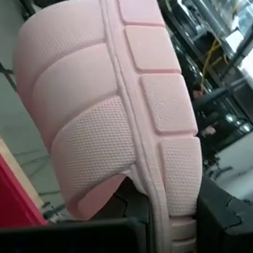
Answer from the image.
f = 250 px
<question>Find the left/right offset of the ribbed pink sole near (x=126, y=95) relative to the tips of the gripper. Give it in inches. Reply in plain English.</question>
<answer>Taken left-right from the claw, the ribbed pink sole near (x=126, y=95) is located 0.6 inches left.</answer>
